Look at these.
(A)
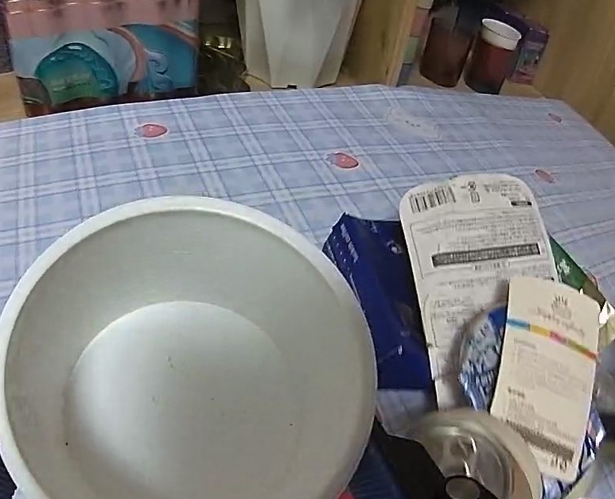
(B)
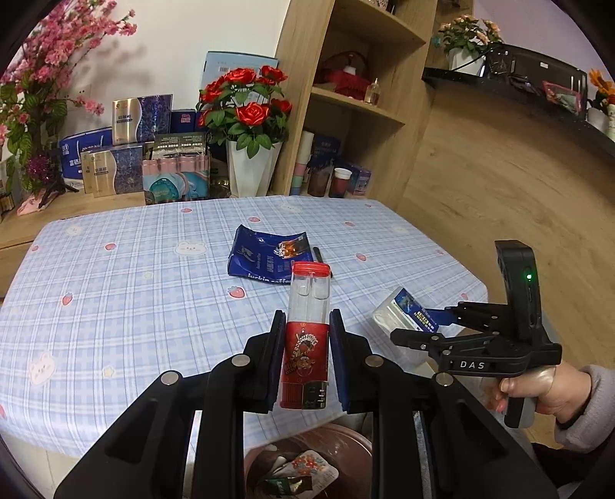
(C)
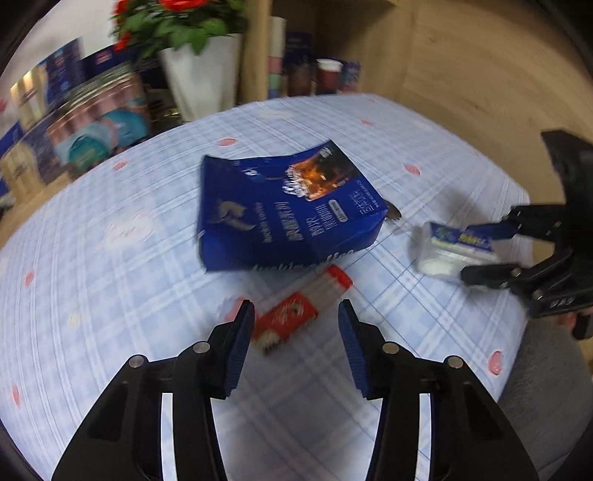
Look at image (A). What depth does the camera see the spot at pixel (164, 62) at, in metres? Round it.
Approximately 0.47 m
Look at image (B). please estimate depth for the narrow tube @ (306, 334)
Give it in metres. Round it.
Approximately 0.11 m
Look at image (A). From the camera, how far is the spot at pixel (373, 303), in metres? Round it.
Approximately 0.30 m
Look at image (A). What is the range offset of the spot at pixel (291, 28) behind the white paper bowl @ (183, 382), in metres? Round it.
Approximately 0.41 m
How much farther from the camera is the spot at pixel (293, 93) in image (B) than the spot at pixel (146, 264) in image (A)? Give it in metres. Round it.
0.48 m
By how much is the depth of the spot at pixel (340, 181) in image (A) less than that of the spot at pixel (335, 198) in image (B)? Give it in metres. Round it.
0.39 m
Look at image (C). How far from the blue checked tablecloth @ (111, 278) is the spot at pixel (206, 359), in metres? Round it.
Approximately 0.16 m
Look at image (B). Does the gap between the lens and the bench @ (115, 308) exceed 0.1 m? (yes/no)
Yes
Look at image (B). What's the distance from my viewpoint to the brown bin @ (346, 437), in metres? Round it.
Approximately 0.34 m
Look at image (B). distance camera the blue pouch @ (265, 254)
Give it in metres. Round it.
Approximately 0.45 m
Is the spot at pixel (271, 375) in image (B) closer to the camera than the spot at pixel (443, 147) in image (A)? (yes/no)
Yes
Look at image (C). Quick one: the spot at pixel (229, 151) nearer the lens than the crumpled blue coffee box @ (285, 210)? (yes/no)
No
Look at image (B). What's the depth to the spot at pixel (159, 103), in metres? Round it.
Approximately 0.54 m
